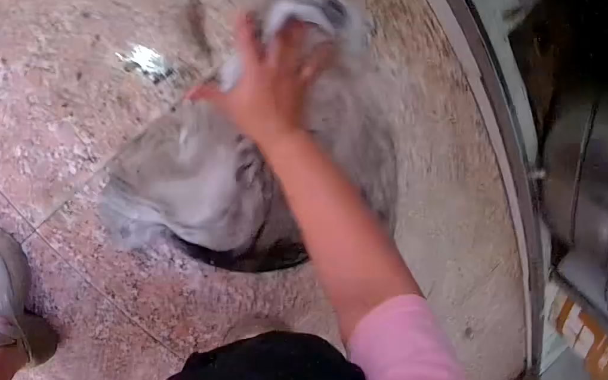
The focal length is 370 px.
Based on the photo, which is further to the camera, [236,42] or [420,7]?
[420,7]

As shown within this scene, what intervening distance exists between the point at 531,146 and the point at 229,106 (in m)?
0.437

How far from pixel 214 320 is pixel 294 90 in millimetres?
339

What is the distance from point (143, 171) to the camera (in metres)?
0.386

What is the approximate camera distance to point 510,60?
16.08 inches

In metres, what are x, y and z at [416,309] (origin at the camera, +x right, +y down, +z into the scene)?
(0.097, 0.096, 0.281)

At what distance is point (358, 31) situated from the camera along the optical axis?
1.335 ft

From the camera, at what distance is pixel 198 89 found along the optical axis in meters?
0.375

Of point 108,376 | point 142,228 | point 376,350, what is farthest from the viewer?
point 108,376

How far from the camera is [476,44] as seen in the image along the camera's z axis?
404 millimetres

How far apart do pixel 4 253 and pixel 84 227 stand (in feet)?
0.390

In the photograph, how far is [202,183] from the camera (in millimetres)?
403

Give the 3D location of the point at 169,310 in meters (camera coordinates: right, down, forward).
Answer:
(-0.182, 0.175, 0.474)

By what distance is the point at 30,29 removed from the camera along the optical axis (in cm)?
29.1

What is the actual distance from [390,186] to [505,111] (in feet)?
0.653

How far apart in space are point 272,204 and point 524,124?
37.2cm

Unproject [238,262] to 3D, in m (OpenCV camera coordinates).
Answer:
(-0.083, 0.095, 0.467)

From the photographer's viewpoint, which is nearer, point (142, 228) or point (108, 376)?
point (142, 228)

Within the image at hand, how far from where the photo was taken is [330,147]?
43.9 cm

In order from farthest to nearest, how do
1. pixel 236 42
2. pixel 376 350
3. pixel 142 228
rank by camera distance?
pixel 142 228 > pixel 236 42 > pixel 376 350

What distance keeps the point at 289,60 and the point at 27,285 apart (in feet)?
1.512

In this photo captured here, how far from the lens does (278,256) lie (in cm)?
48.0
